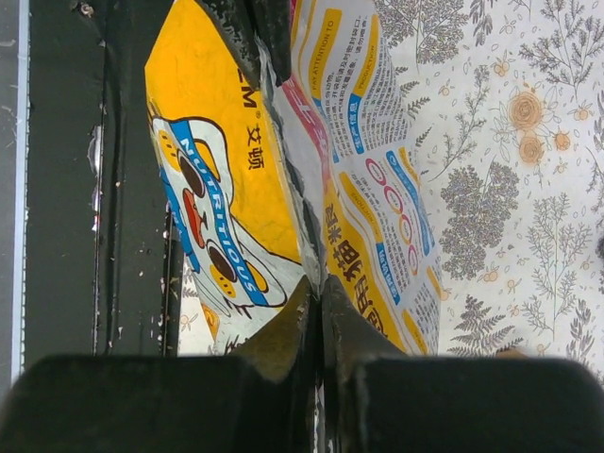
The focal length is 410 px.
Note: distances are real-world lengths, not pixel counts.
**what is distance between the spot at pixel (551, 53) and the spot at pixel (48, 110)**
49.4 centimeters

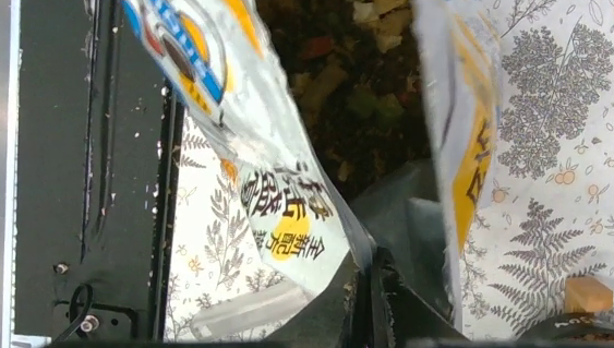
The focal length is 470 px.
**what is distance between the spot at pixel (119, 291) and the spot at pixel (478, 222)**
31.8 centimeters

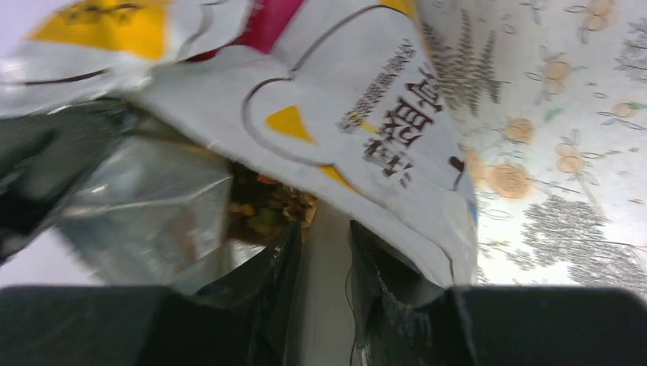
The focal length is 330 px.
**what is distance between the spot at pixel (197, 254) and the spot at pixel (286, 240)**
11.4 centimeters

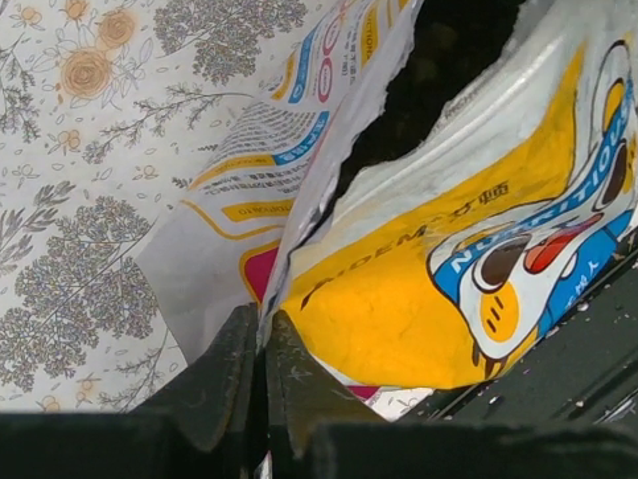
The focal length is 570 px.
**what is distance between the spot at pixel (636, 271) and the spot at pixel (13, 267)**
42.8 centimeters

